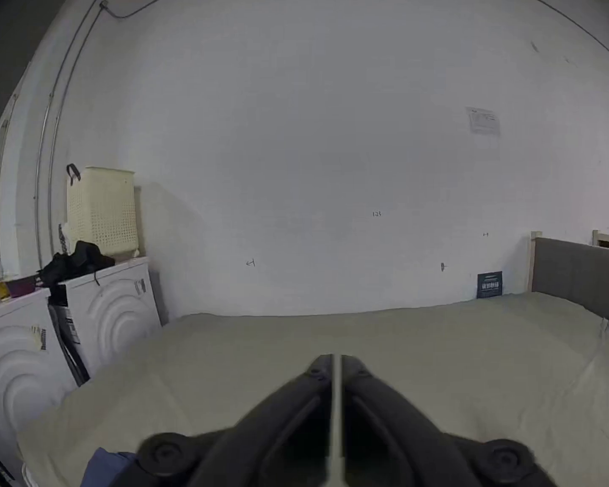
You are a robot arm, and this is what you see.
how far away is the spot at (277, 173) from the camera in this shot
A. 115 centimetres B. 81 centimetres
A
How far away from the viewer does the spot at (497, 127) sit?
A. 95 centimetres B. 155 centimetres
A
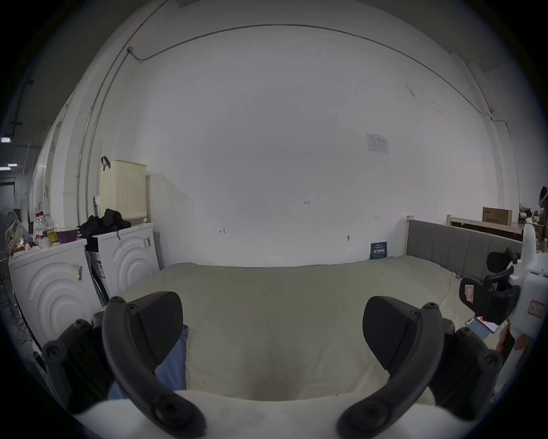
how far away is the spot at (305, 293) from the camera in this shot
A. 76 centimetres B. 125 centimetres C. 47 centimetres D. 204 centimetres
A
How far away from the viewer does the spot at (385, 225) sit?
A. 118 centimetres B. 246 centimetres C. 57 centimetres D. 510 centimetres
A
